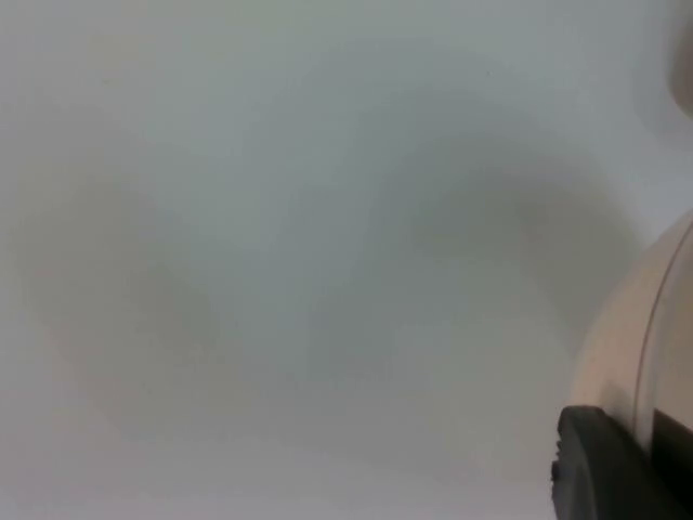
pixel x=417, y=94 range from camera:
26.3 centimeters
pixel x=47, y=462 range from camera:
24.2 centimeters
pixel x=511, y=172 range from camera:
26.2 centimeters
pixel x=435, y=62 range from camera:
26.5 centimeters
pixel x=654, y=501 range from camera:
8.5 centimeters
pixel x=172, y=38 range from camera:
26.0 centimeters
